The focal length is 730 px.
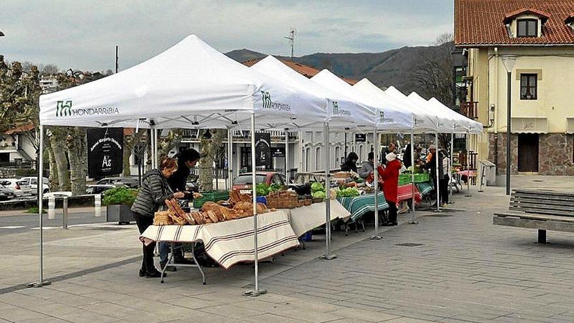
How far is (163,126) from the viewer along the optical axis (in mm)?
13164

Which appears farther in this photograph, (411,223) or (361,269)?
(411,223)

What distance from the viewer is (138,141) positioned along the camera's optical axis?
41219 mm

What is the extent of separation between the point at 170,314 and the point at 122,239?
27.5 feet

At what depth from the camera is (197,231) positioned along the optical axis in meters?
9.49

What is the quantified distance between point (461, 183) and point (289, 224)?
76.5 ft

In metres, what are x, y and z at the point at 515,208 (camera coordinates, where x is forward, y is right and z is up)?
(13.82, 4.33, -0.89)

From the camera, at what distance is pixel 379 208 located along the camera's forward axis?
16609mm

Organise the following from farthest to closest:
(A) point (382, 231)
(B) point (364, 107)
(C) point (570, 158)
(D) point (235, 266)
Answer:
1. (C) point (570, 158)
2. (A) point (382, 231)
3. (B) point (364, 107)
4. (D) point (235, 266)

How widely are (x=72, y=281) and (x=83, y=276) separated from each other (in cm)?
42

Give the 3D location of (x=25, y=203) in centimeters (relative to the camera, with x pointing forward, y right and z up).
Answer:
(3397, -1219, -194)

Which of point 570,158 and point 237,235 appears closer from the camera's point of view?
point 237,235

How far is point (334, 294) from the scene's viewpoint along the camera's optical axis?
29.8 feet

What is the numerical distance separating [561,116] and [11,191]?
3635cm

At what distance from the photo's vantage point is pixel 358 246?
1361 cm

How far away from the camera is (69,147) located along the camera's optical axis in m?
34.7

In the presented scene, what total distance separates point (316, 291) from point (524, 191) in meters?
6.10

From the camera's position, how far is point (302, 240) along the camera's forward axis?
44.4 ft

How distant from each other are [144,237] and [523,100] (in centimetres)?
3828

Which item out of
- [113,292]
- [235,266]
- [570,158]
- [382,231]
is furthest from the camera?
[570,158]

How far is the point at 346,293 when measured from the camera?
360 inches

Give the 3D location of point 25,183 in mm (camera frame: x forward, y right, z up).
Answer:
(52688, -18868, -1602)

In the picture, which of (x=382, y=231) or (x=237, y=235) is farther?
(x=382, y=231)
